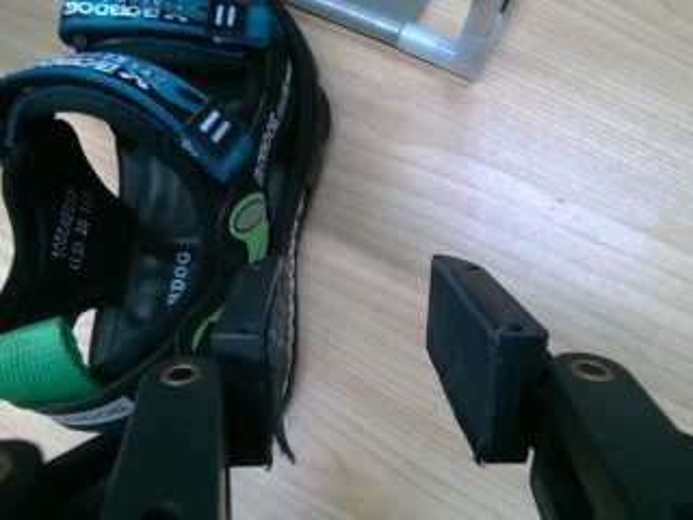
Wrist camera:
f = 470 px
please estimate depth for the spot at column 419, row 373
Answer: Approx. 17.8 cm
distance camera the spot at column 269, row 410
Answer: Approx. 7.5 cm
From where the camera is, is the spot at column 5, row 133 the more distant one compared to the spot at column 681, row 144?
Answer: No
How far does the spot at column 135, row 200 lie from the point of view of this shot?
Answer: Approx. 16.9 cm
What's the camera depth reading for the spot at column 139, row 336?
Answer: Approx. 10.6 cm
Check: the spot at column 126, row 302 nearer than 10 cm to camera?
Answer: No
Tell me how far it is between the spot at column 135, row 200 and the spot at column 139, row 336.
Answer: Approx. 8.1 cm
